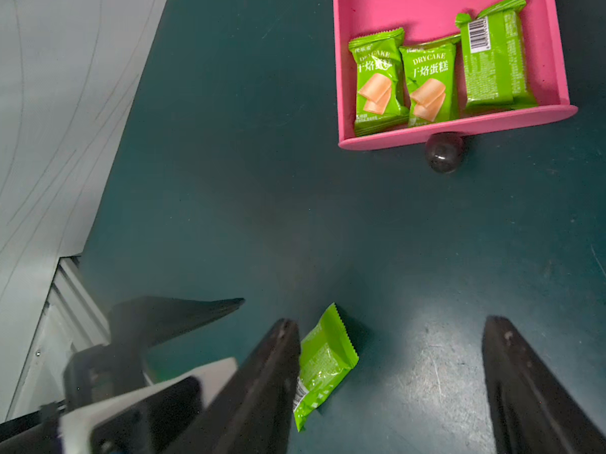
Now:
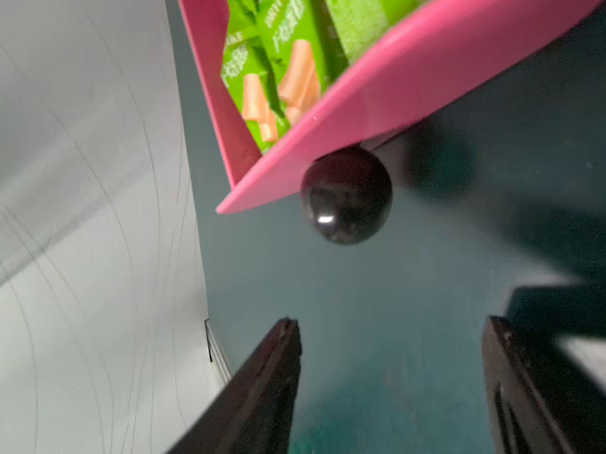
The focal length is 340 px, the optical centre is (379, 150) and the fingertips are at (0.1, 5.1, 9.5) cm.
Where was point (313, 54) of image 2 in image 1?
[444, 89]
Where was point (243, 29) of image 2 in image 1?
[390, 52]
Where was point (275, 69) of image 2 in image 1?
[408, 82]
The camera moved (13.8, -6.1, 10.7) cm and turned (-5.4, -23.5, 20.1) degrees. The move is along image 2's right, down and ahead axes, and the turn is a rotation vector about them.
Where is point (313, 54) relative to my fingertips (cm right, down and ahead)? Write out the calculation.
Same point in image 1: (444, 89)
Lens distortion: small
Corrected for the turn = (444, 89) rotated by (5.4, 23.5, -20.1) degrees = (573, -8)
Parallax in x = 573 - 313 = 260 px
Pixels from centre = 573 - 379 = 194 px
Depth = (focal length × move right - pixels from centre × move ahead) / parallax = (340 × 13.8 - 194 × 10.7) / 260 = (4692 - 2075.8) / 260 = 2616.2 / 260 = 10.1 cm
Right of the camera ≈ -2.0 cm
Down from the camera ≈ -2.6 cm
Offset = (right, down, depth) - fingertips = (-2.0, -2.6, 10.1) - (0.1, 5.1, 9.5) = (-2.1, -7.7, 0.6) cm
Between the fingers? no
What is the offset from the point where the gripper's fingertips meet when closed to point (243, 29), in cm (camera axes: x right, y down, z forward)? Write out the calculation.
Same point in image 1: (390, 52)
Lens distortion: small
Corrected for the turn = (390, 52) rotated by (5.4, 23.5, -20.1) degrees = (493, -17)
Parallax in x = 493 - 243 = 250 px
Pixels from centre = 493 - 379 = 114 px
Depth = (focal length × move right - pixels from centre × move ahead) / parallax = (340 × 13.8 - 114 × 10.7) / 250 = (4692 - 1219.8) / 250 = 3472.2 / 250 = 13.9 cm
Right of the camera ≈ -5.6 cm
Down from the camera ≈ -4.6 cm
Offset = (right, down, depth) - fingertips = (-5.6, -4.6, 13.9) - (0.1, 5.1, 9.5) = (-5.7, -9.7, 4.4) cm
Between the fingers? no
